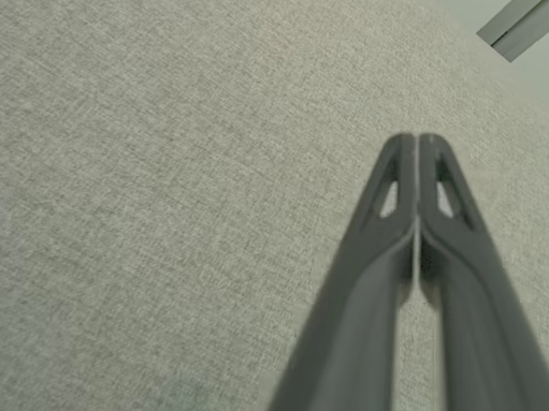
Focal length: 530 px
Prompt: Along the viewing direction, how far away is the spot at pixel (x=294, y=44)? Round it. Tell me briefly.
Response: It's roughly 27 centimetres from the lens.

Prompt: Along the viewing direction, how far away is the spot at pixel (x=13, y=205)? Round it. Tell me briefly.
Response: It's roughly 17 centimetres from the lens.

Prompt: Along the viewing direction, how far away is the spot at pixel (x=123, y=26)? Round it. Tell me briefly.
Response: It's roughly 22 centimetres from the lens.

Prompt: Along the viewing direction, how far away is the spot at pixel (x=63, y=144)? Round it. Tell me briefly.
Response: It's roughly 19 centimetres from the lens.

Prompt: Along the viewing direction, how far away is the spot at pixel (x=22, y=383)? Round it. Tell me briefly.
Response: It's roughly 16 centimetres from the lens.

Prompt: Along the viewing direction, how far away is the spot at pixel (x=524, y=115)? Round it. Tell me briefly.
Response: It's roughly 37 centimetres from the lens.

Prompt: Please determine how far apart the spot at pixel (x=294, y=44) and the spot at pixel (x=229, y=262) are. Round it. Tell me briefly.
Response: About 13 centimetres.

